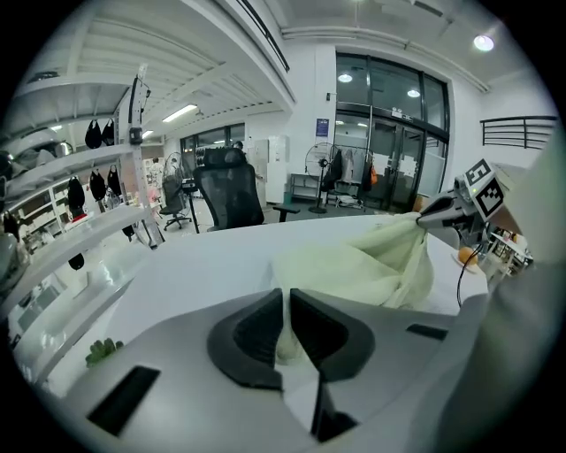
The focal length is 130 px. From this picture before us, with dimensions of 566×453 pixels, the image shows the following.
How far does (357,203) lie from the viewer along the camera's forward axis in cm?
302.5

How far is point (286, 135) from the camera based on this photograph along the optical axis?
278.0 cm

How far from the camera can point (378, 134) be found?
2.452 metres

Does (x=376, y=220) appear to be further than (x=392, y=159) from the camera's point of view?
No

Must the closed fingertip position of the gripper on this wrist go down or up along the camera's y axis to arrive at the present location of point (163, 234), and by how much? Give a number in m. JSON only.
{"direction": "down", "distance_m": 0.112}

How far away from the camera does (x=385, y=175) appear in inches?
109.38

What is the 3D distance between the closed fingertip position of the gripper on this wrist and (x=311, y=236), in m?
0.339

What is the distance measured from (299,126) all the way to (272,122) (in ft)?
2.235

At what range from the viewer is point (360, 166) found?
286.1cm

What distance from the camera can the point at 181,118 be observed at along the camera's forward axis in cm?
259.6

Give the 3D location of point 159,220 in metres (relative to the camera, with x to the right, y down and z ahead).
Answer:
(-3.091, -0.126, 2.626)

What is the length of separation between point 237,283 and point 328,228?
372mm

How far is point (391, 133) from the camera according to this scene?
7.655ft

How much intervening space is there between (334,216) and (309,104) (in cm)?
267.9

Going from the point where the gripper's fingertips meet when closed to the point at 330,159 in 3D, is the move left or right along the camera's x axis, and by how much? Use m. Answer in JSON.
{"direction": "right", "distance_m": 1.087}

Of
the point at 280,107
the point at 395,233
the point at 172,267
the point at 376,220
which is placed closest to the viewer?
the point at 395,233

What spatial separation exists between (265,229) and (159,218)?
3.858 meters

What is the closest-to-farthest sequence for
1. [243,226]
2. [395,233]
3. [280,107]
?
[395,233]
[243,226]
[280,107]

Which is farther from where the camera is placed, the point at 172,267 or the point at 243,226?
the point at 243,226

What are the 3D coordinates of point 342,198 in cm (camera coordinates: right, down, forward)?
(147.6, -67.3, 309.8)

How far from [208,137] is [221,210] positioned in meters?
4.462

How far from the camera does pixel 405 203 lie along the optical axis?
2.845 meters

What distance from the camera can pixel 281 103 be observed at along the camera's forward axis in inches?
85.13

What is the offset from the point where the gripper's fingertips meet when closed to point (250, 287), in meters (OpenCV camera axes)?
(-0.072, 0.070, 0.135)

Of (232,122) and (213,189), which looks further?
(232,122)

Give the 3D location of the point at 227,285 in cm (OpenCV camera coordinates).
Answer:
(-11.4, 12.3, 24.9)

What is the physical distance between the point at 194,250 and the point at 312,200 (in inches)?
126.51
